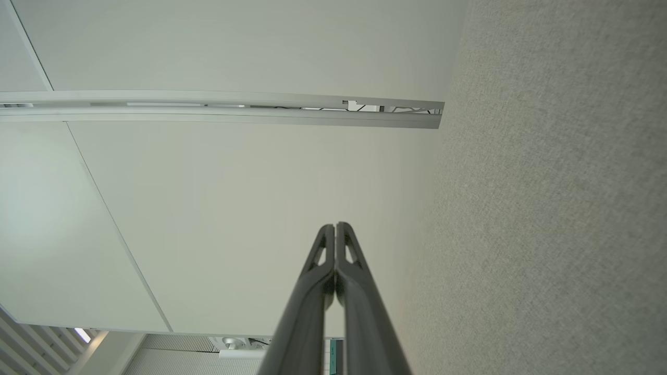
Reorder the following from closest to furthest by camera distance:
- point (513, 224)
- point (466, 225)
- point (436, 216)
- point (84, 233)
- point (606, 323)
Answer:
point (606, 323) < point (513, 224) < point (466, 225) < point (436, 216) < point (84, 233)

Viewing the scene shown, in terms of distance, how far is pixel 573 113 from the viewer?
0.480 feet

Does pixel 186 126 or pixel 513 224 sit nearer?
pixel 513 224

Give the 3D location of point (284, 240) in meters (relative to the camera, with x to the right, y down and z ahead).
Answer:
(-0.157, 0.178, 0.853)

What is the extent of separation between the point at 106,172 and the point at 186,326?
0.729m

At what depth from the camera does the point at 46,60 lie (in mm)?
591

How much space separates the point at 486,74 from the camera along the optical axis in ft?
0.826

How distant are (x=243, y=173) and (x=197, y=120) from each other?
7.07 inches

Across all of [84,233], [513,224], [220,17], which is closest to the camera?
[513,224]

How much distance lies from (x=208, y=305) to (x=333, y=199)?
70.3 cm

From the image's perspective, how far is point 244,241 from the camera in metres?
0.856

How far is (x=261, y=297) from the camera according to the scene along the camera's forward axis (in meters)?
0.989

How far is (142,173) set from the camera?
737 millimetres

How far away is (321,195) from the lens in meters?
0.766

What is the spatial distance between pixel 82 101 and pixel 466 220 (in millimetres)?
887

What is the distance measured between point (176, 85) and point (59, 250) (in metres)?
0.790

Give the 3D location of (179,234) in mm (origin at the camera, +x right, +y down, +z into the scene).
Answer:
(-503, 156, 844)

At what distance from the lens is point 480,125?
25.6 centimetres

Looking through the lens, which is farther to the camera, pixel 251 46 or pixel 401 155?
pixel 401 155

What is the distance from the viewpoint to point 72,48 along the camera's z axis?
578mm

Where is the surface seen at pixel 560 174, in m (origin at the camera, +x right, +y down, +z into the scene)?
(0.140, -0.007, 0.154)

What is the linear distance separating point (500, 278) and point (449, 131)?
197 millimetres

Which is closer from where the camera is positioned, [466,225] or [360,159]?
[466,225]
